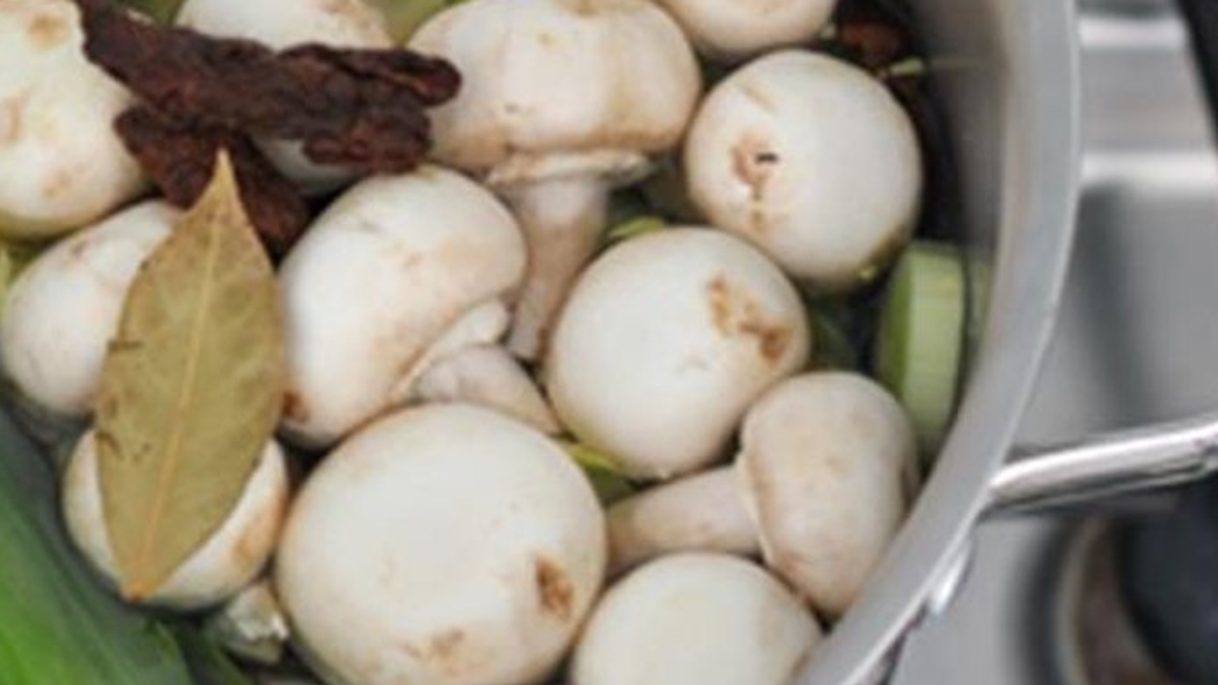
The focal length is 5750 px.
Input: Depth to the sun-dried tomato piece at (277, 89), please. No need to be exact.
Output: 761 mm
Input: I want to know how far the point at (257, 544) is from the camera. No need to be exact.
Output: 753 mm
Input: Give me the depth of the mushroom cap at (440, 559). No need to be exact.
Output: 739 mm
